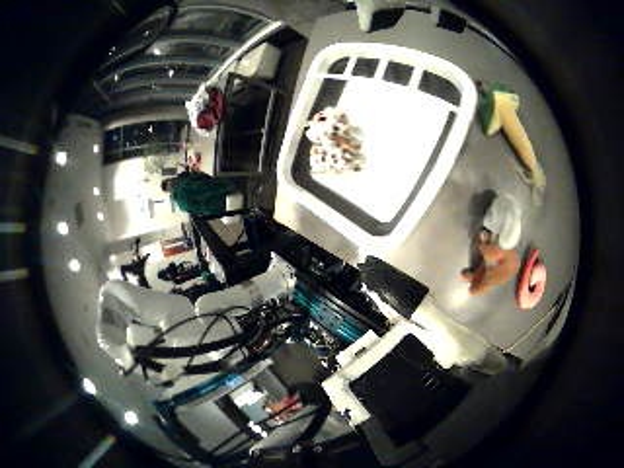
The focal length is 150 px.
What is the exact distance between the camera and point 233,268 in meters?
0.629

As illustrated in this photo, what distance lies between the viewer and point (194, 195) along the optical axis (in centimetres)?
152.0

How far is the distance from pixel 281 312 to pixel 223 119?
1453 millimetres

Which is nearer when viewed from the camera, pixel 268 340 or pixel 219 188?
pixel 268 340

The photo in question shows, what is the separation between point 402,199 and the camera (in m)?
0.276

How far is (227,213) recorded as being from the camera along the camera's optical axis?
4.166 ft

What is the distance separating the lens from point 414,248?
296 millimetres

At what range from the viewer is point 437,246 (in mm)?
259

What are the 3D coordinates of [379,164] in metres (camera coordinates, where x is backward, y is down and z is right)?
(-0.293, -0.147, 0.158)

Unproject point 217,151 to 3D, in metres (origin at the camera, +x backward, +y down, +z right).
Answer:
(-1.038, -0.683, -0.786)

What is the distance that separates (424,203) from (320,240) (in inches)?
13.26

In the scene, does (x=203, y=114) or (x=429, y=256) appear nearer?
(x=429, y=256)

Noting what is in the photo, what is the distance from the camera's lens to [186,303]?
0.283 m

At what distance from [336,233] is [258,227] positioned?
1157 mm

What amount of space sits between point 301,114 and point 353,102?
0.452 feet

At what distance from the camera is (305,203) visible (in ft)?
1.071

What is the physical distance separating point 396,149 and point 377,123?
0.075 meters

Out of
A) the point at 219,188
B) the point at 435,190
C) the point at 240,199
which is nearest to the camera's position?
the point at 435,190

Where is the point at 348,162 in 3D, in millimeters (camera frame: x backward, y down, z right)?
(-268, -133, 77)

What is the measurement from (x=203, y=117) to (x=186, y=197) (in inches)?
40.34

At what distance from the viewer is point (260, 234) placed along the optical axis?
57.64 inches

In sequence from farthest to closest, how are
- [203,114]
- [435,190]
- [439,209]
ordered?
[203,114], [439,209], [435,190]
